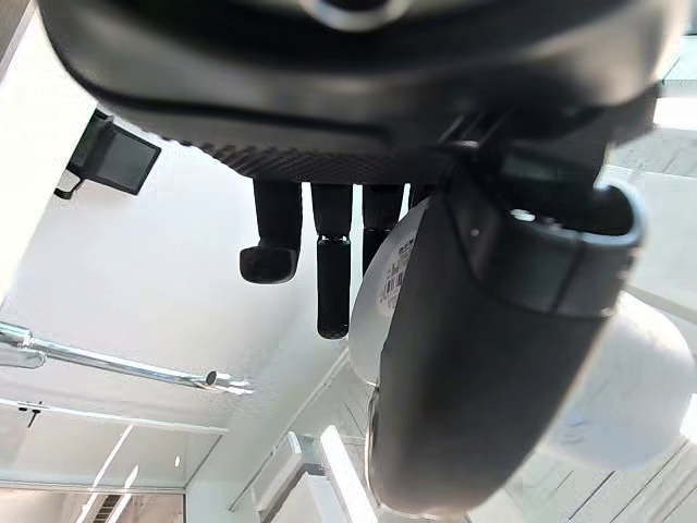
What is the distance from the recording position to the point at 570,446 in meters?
0.09

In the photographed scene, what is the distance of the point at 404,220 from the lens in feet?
0.32

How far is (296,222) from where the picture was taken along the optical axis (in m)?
0.13

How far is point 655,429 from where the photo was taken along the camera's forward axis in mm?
96

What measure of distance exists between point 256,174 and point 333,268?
0.08 metres

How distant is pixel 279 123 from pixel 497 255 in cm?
3.8

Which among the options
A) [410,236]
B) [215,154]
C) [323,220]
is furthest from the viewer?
[323,220]

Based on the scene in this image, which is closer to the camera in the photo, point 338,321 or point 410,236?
point 410,236

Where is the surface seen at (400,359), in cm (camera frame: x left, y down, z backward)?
(-0.8, 1.7, -6.7)

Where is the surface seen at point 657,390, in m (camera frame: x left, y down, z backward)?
(-0.088, 0.034, -0.096)

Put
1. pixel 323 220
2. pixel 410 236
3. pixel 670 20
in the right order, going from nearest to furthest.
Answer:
pixel 670 20 < pixel 410 236 < pixel 323 220

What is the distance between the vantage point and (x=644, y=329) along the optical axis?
0.317ft

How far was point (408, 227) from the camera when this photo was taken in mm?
93

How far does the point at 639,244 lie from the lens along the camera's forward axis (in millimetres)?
47

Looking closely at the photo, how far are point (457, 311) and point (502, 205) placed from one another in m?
0.02

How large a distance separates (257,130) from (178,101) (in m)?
0.01

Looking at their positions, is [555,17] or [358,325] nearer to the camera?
[555,17]

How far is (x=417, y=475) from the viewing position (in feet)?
0.23

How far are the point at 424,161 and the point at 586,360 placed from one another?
0.05 metres

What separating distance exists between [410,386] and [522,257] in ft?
0.11

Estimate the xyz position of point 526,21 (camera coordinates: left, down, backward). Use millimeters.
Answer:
(-19, -30, -38)

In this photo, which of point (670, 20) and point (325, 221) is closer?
point (670, 20)

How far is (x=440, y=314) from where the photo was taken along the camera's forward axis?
5.6 cm
